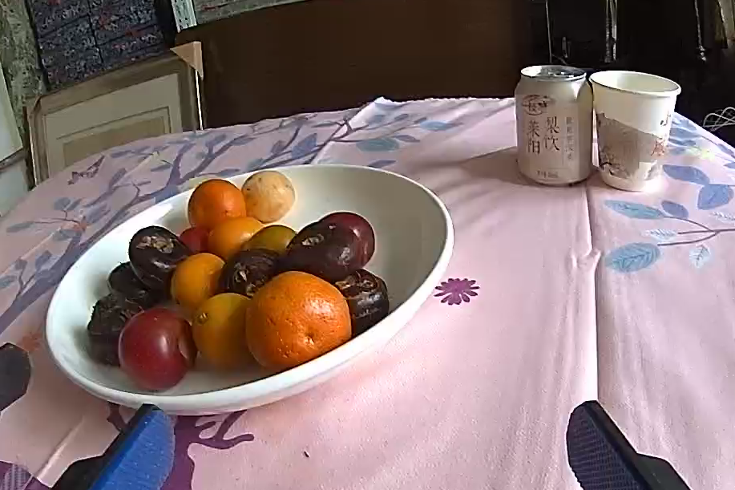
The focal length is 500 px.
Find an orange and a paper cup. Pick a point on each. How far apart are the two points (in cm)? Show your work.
Orange: pixel (299, 317), depth ≈ 20.2 cm
Paper cup: pixel (633, 104), depth ≈ 30.7 cm
Offset across the image ≈ 25.9 cm
Depth offset = 30.7 - 20.2 = 10.5 cm
Distance = √(offset across the image² + depth offset²) = √(25.9² + 10.5²) = 27.9 cm
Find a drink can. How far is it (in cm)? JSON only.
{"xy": [553, 97], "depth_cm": 33.9}
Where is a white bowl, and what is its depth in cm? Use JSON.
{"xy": [410, 224], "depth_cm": 31.7}
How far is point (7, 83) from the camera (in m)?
1.17
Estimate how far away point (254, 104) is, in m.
1.19
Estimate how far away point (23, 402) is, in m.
0.24
